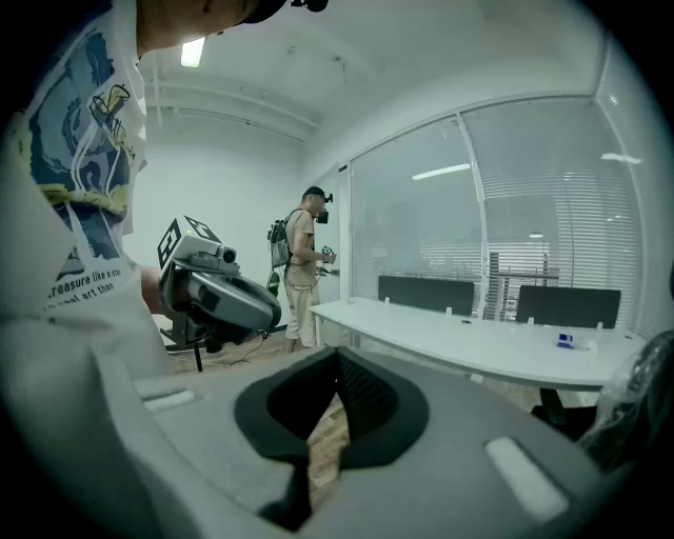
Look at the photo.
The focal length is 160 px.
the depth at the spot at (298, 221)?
1.29 meters.
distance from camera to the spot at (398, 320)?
0.97 meters.
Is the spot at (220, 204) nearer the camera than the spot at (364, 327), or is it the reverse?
The spot at (364, 327).
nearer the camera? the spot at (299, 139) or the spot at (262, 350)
The spot at (262, 350).
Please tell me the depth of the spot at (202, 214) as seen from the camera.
1.70 meters.
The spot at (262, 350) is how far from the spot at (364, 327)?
1.59 meters.
